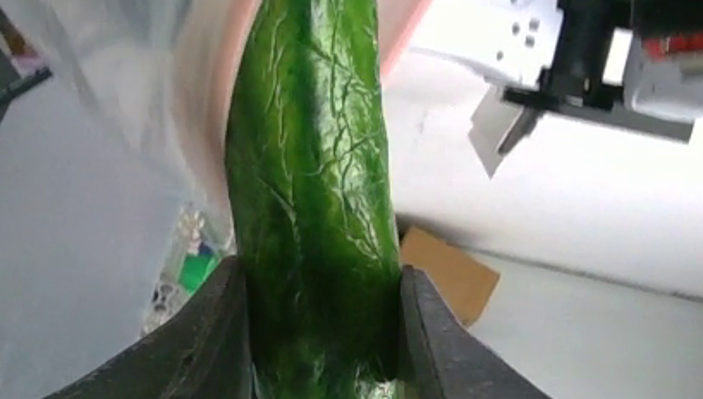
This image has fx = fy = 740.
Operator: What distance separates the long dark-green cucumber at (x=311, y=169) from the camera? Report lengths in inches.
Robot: The depth is 4.8 in.
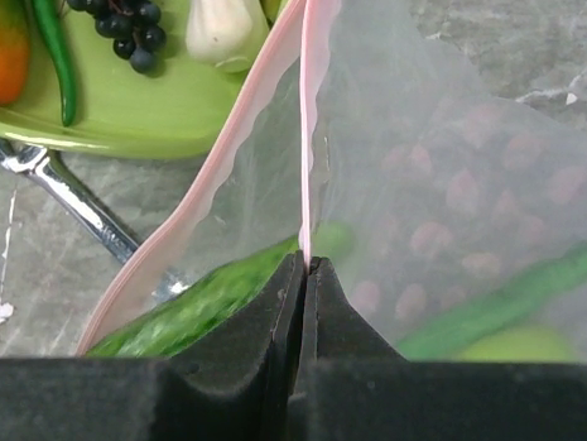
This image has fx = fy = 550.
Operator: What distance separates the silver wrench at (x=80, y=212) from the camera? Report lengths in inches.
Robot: The depth is 16.2 in.
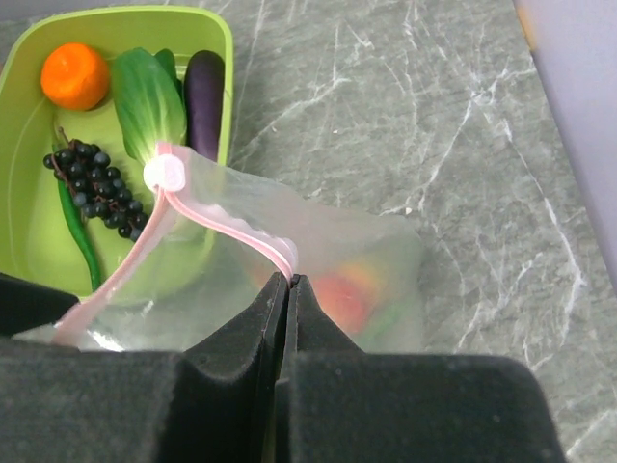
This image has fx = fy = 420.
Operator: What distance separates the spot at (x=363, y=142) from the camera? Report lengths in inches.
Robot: The depth is 20.2 in.
